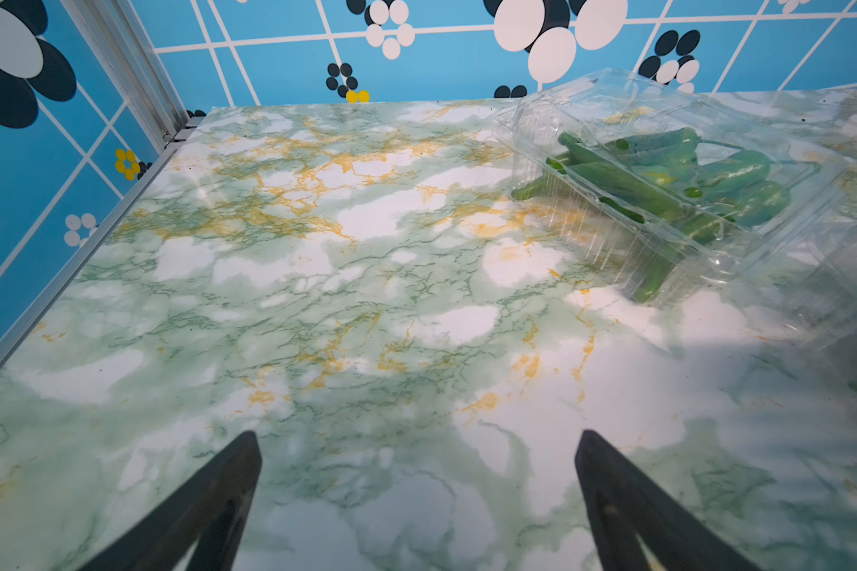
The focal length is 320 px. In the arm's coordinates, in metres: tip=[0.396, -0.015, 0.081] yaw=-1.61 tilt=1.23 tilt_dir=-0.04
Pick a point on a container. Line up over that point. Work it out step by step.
Container: at (672, 187)
Where the gripper would land: (412, 498)
Offset right in the picture ≈ 0.153 m
Offset up in the picture ≈ 0.131 m
Picture right, in the arm's axes = (cos(yaw), sin(yaw)) = (cos(-1.61), sin(-1.61)) = (-0.039, -0.999)
Picture up, in the arm's axes = (-sin(yaw), cos(yaw)) = (0.999, -0.039)
Move = offset right * picture right + offset up * picture up = 0.153 * (-0.039, -0.999) + 0.131 * (0.999, -0.039) = (0.125, -0.158) m
Target = tip + move = (0.396, -0.015) + (0.125, -0.158) = (0.521, -0.173) m
Length of the move = sqrt(0.125^2 + (-0.158)^2) = 0.201 m
Lined up to begin with (within 0.02 m)? 0.201 >= 0.02, so no
